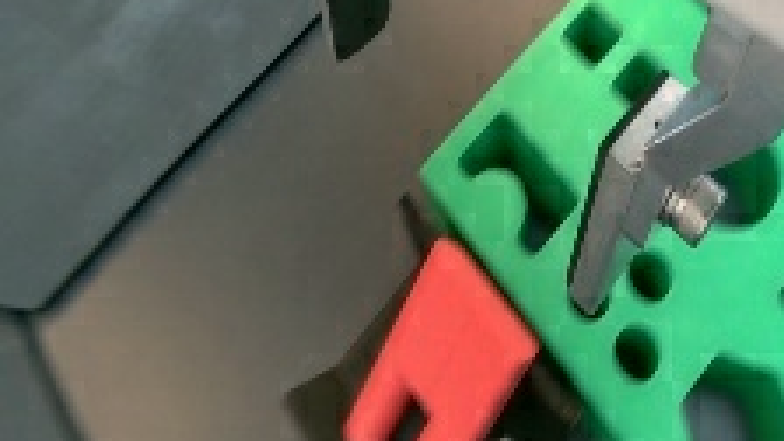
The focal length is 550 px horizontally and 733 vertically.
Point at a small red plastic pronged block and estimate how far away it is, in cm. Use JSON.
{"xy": [456, 348], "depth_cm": 25.7}
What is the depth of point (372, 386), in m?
0.289
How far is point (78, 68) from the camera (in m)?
0.360
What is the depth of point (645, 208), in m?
0.110
